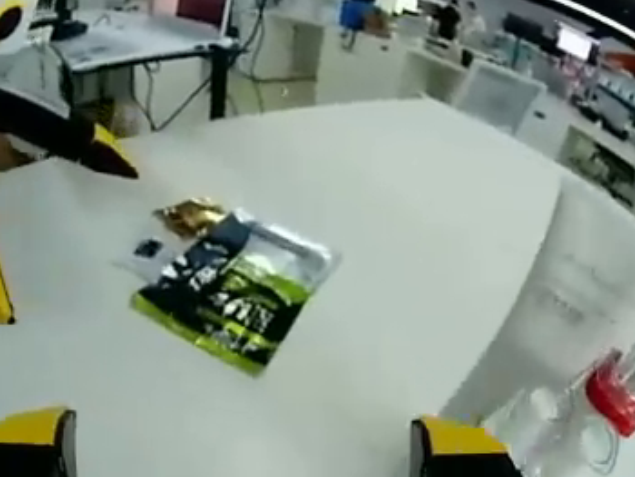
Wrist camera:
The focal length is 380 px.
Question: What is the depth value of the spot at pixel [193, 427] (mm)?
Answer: 203 millimeters

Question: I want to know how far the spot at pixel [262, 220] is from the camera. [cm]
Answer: 39.1 centimeters

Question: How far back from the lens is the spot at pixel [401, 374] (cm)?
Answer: 27.0 centimeters

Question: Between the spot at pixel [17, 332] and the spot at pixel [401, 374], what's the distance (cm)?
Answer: 29.2 centimeters

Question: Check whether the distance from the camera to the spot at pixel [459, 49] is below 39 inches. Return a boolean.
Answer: False

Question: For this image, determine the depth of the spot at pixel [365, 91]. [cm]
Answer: 261.7 centimeters

